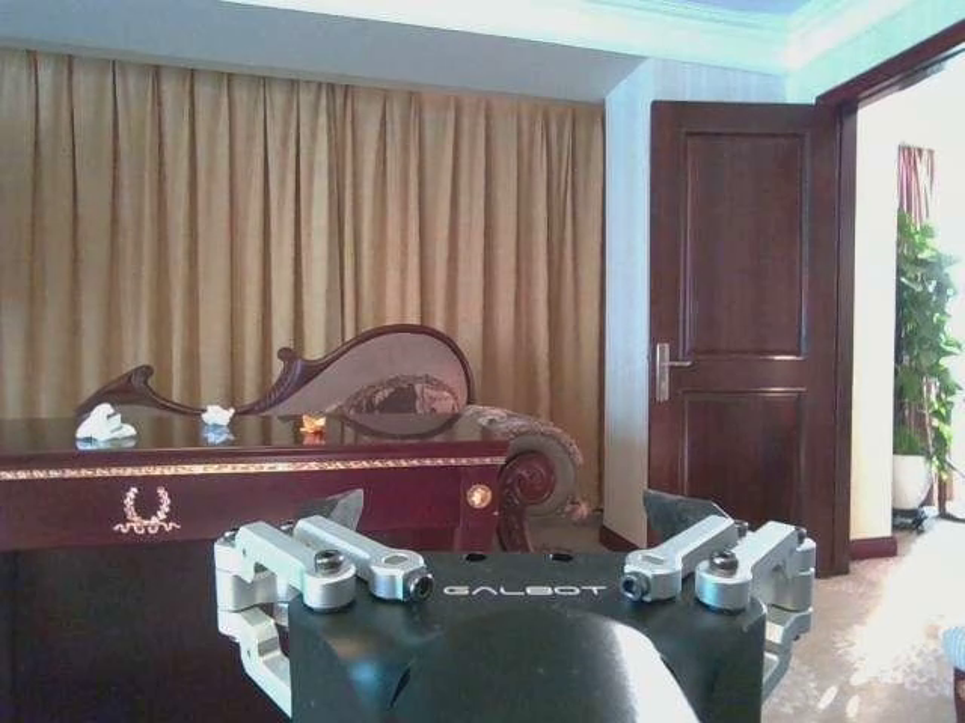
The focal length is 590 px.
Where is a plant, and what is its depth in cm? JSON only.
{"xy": [926, 390], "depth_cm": 304.5}
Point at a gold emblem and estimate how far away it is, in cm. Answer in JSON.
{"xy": [156, 523], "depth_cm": 92.5}
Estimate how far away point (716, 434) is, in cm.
246.5
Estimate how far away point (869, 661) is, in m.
1.81
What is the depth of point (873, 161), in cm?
263.4
